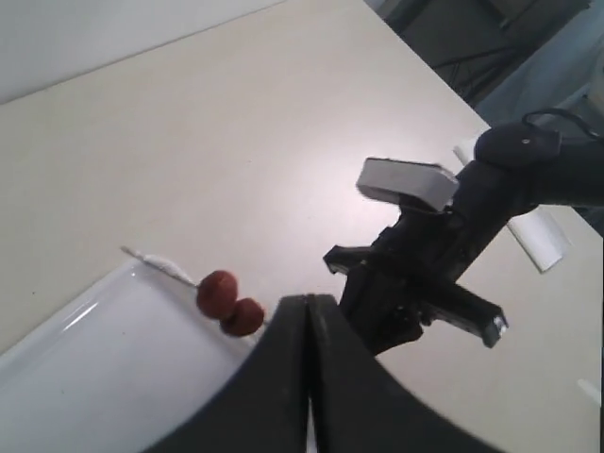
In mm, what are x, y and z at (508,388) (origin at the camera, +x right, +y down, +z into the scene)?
(234, 206, 528)

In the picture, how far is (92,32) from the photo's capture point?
41.1cm

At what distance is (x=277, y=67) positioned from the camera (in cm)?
64.7

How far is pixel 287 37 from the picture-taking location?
705 millimetres

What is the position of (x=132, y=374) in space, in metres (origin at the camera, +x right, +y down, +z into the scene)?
(-0.119, 0.120, 0.333)

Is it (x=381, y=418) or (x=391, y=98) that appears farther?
(x=391, y=98)

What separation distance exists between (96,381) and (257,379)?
0.289 metres

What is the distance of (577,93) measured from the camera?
1715mm

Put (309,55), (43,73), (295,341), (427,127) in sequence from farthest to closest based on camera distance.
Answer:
(427,127) → (309,55) → (43,73) → (295,341)

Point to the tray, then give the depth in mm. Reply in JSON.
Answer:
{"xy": [95, 369], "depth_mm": 323}

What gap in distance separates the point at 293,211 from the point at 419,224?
0.635ft

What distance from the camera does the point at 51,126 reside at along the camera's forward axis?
1.349 feet

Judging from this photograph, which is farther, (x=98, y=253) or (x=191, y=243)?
(x=191, y=243)

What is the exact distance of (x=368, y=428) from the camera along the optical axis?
0.205 feet

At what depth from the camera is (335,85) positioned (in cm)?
70.0

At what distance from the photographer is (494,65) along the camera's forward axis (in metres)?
2.184

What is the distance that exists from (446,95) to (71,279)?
2.435 ft

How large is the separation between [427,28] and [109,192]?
2691 mm
